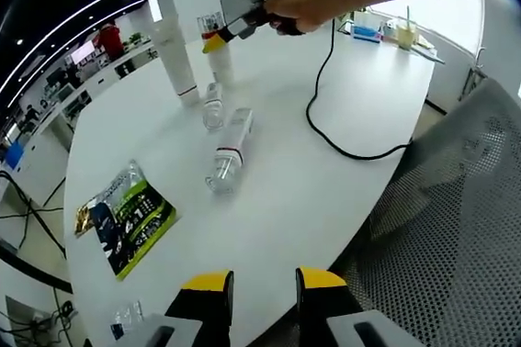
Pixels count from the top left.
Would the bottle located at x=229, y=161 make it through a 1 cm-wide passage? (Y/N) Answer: N
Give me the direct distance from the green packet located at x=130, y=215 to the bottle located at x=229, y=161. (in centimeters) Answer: About 14.5 cm.
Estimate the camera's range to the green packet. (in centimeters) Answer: 20.2 cm.
